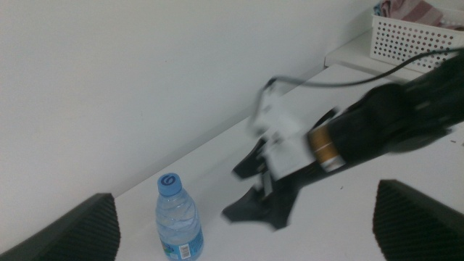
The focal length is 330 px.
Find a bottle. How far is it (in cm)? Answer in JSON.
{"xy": [177, 218], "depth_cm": 46.2}
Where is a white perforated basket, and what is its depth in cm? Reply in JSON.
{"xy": [403, 39], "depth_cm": 88.5}
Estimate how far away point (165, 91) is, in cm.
66.2
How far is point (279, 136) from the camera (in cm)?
34.5
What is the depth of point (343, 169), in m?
0.34
